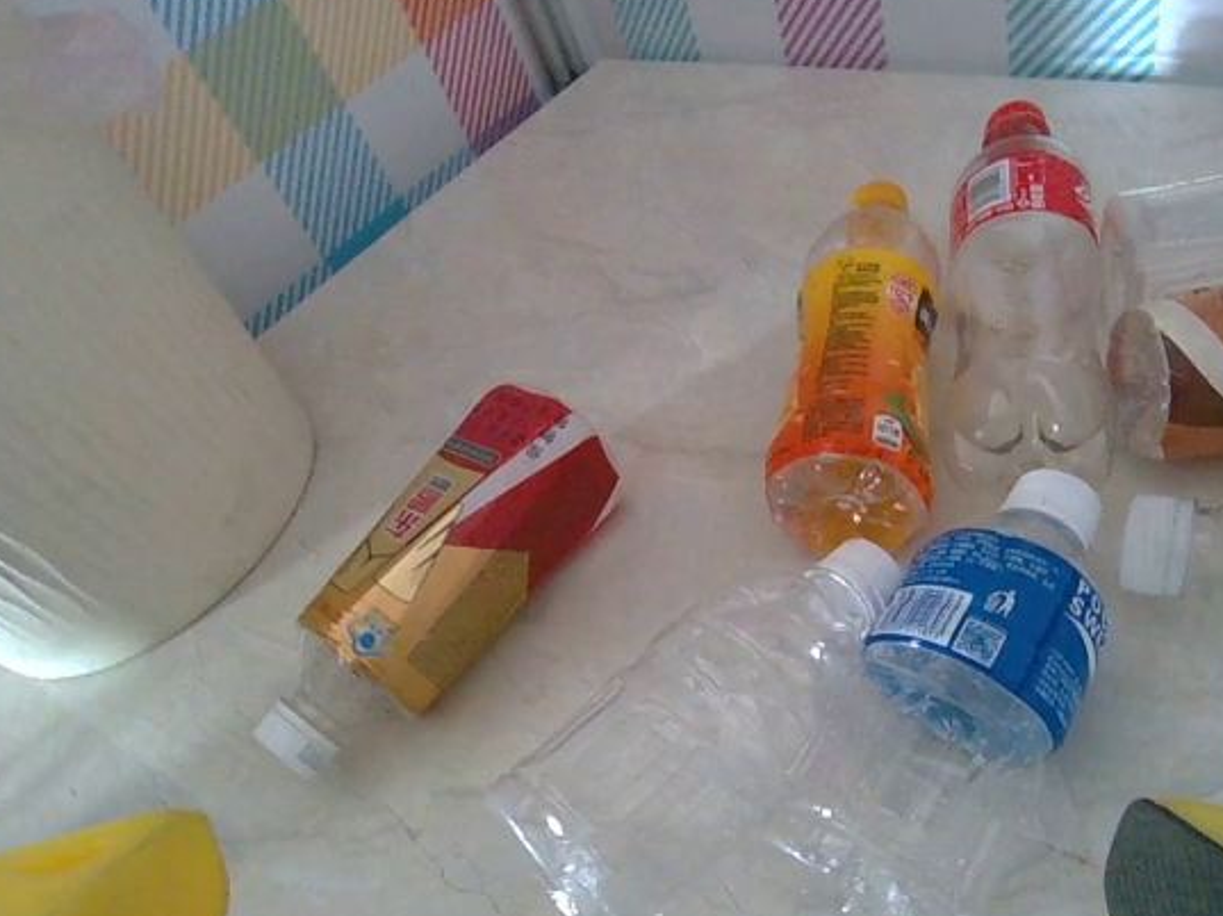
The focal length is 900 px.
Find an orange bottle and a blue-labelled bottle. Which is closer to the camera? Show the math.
Orange bottle: pixel (848, 472), depth ≈ 32.4 cm
Blue-labelled bottle: pixel (985, 648), depth ≈ 25.3 cm
Compare the depths: 25.3 < 32.4
Closer: blue-labelled bottle
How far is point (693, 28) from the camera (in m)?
0.71
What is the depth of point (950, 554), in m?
0.28
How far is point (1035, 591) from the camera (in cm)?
26.0
